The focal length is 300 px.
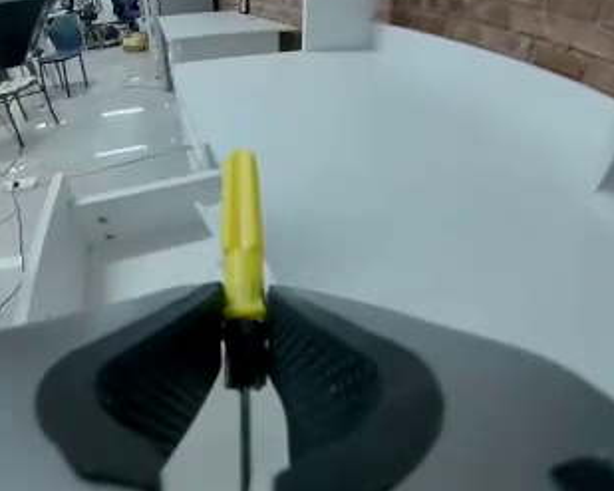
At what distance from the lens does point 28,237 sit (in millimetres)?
1059

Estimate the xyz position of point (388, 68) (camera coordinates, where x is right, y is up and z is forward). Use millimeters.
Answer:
(211, 406, 631)

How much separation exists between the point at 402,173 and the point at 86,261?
40.7 cm

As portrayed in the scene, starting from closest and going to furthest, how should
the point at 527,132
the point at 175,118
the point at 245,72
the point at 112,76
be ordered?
the point at 527,132
the point at 245,72
the point at 175,118
the point at 112,76

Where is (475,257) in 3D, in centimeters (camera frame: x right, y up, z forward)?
(14.5, -1.6, 25.7)

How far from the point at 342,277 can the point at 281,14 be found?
1.57 meters

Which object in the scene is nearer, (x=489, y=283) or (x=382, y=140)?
(x=489, y=283)

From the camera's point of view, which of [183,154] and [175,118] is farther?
[175,118]

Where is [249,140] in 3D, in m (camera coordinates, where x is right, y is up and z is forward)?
(-0.073, 0.132, 0.362)

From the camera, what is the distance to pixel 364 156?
355 millimetres

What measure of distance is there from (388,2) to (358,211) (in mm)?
839

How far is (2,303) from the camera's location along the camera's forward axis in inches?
33.70

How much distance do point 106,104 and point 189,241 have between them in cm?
254.6

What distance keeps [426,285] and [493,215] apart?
0.413ft

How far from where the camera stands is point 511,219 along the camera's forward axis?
29.1 cm

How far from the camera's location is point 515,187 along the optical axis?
327 millimetres

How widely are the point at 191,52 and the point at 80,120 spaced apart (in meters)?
1.56

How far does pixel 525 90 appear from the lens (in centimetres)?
49.0

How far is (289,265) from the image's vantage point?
24.2 centimetres

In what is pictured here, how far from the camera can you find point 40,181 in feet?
4.20

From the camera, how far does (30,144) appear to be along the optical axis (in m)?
1.53

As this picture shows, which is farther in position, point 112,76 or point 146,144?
point 112,76

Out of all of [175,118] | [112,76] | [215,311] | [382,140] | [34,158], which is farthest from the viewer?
[112,76]
